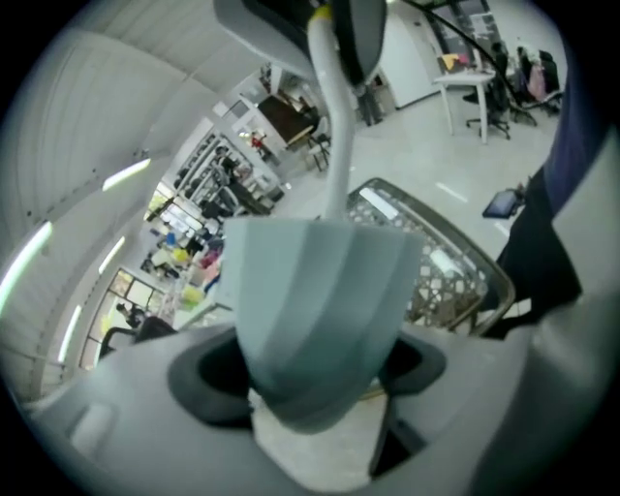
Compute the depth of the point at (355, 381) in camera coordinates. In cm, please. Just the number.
6.5
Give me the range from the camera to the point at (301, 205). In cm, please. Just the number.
224.2
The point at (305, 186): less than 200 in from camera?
Yes
